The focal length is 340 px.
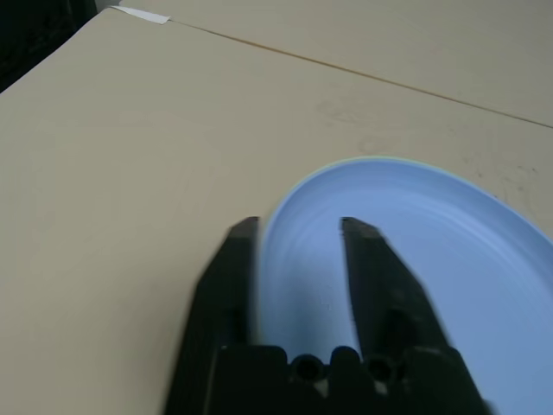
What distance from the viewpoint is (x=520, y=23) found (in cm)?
49.8

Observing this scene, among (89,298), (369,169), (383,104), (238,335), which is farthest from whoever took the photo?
(383,104)

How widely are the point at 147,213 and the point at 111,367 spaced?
0.088 metres

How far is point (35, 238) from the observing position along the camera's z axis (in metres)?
0.185

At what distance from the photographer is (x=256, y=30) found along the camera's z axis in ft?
1.200

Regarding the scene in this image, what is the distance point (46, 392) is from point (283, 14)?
413mm

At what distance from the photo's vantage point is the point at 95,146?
0.232m

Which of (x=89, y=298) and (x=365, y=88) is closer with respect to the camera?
(x=89, y=298)

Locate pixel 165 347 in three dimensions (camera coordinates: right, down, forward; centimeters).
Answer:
(-5.4, 6.7, 16.3)

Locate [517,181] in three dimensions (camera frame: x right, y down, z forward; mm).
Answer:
(201, -23, 282)

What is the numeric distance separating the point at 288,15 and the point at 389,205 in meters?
0.302

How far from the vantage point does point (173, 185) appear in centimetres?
22.2

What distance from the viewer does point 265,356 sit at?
62 mm

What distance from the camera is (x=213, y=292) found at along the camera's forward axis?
0.087 meters

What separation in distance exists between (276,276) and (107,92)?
0.210m

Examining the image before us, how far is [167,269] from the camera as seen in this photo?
0.187m

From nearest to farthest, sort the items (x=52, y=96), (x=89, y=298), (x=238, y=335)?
(x=238, y=335)
(x=89, y=298)
(x=52, y=96)

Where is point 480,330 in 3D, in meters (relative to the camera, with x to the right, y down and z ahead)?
(0.106, 0.064, 0.176)

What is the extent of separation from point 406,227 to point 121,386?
0.168 metres

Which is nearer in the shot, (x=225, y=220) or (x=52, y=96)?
(x=225, y=220)

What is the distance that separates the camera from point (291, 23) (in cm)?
38.8

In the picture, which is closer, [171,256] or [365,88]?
[171,256]

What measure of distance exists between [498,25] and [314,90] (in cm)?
35.9
